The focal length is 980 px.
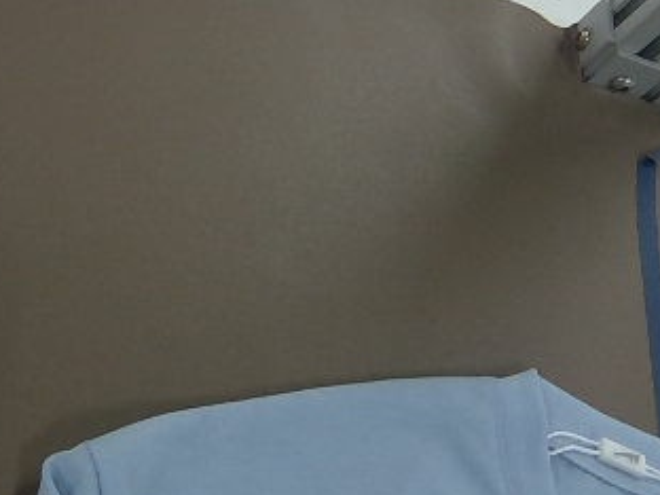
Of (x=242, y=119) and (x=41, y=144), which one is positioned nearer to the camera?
(x=41, y=144)

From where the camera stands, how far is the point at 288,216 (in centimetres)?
34.6

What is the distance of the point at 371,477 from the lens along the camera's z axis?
1.042 feet

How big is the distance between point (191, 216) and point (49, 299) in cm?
5.7

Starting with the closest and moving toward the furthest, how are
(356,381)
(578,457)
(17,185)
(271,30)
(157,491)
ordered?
(157,491) → (17,185) → (356,381) → (578,457) → (271,30)

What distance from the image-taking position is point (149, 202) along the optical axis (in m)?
0.33

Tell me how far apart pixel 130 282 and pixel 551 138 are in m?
0.20

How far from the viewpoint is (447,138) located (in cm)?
39.4

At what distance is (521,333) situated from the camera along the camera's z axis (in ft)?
1.21

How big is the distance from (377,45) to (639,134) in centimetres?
12.5

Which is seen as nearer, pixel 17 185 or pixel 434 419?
pixel 17 185

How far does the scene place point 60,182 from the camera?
0.31 m

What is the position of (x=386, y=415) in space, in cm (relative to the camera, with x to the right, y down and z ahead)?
(1.8, 5.5, 32.9)

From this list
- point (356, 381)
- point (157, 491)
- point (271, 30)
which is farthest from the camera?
point (271, 30)

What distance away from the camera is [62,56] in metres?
0.33

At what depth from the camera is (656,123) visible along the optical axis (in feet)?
1.46

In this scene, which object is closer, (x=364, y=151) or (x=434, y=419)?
(x=434, y=419)

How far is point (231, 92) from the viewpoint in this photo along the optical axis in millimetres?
359

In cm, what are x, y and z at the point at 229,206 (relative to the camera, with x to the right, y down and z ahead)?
(-3.5, -1.4, 33.7)

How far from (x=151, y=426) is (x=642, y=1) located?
267 millimetres

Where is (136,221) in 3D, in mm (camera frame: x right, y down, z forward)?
(-64, -9, 320)

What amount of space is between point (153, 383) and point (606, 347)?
0.18m
